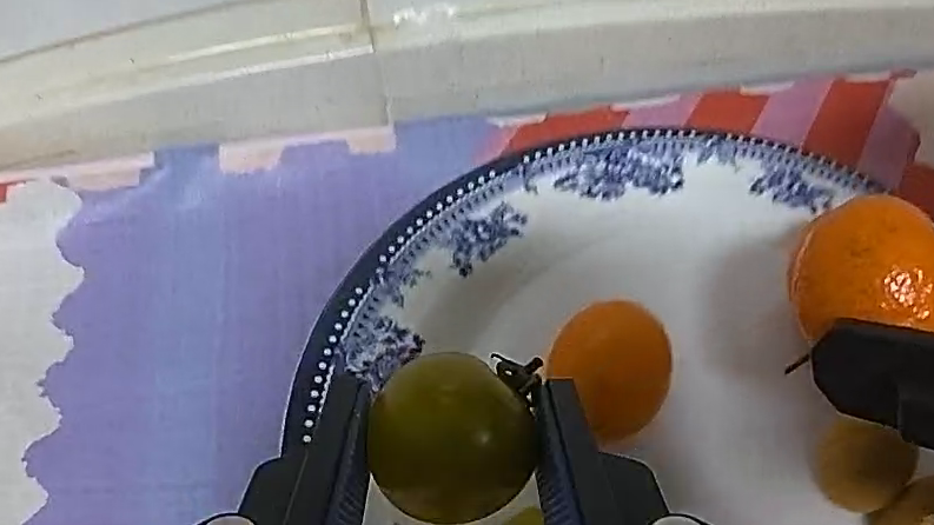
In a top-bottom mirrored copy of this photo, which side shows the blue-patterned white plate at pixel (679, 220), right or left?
right
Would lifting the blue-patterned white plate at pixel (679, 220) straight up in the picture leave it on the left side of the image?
no
